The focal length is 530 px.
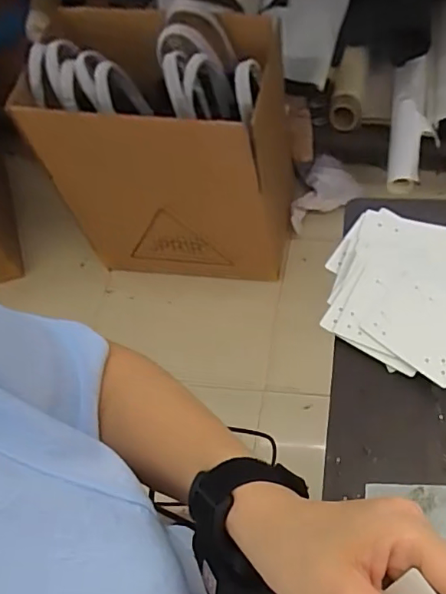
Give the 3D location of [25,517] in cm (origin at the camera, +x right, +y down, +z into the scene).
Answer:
(-8.1, 9.3, 22.3)

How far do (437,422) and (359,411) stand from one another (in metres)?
0.069

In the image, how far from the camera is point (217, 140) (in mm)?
1397

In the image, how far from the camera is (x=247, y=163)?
4.643 feet

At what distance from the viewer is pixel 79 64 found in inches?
61.91

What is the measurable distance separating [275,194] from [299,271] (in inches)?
9.82

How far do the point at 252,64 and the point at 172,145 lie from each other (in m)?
0.270

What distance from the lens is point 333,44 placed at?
196.8 cm

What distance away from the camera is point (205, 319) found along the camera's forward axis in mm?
2183

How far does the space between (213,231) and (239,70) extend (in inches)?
14.94

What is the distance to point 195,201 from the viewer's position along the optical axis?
1.574 metres

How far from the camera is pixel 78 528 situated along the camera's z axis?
0.235 meters

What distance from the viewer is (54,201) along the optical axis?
214.4cm

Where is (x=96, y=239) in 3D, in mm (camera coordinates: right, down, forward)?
(-360, -130, 1877)

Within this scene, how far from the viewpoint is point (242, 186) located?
146.9 cm

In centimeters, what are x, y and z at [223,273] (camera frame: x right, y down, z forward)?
(2.0, -4.5, 180.1)
